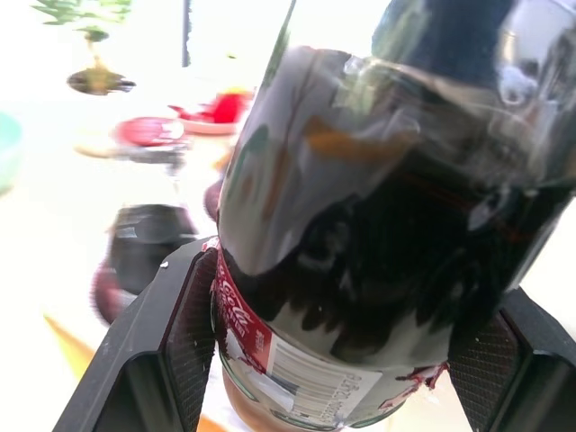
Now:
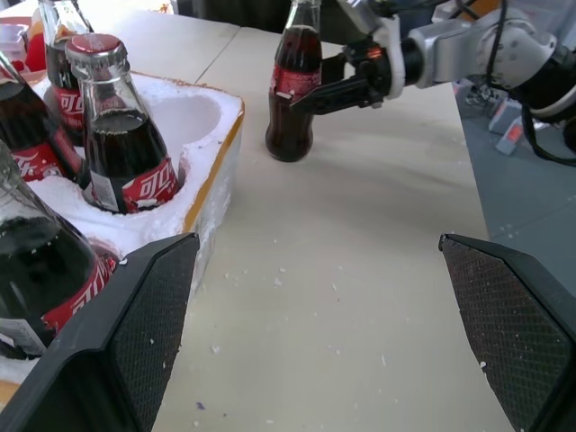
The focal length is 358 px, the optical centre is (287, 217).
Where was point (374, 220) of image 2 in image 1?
hidden
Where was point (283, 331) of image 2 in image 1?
out of view
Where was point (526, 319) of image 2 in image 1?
on the gripper
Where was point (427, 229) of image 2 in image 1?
out of view
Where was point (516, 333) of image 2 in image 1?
on the gripper
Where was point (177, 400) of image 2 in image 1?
out of view
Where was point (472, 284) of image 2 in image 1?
on the gripper
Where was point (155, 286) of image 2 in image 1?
on the gripper
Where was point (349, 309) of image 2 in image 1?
out of view
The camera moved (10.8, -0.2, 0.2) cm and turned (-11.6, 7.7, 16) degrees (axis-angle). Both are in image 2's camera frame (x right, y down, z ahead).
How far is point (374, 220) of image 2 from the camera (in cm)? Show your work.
Match in image 1: hidden, so can't triangulate
Depth by eye ~ 36.6 cm
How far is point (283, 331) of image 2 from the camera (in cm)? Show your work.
Match in image 1: out of view, so can't triangulate
Depth by eye ~ 27.3 cm
